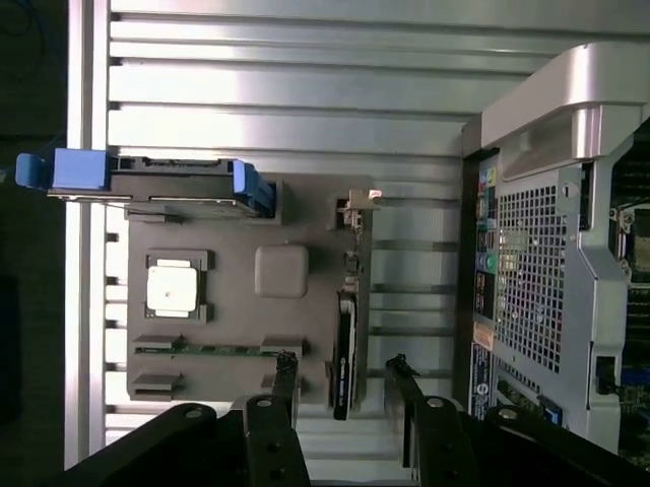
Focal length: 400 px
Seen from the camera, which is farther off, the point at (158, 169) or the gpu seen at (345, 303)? gpu seen at (345, 303)
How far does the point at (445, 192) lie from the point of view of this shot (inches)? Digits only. 14.4
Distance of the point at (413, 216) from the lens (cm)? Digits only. 36.6
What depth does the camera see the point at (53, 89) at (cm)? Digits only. 120.5
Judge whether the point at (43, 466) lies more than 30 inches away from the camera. Yes
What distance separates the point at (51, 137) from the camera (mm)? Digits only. 1208
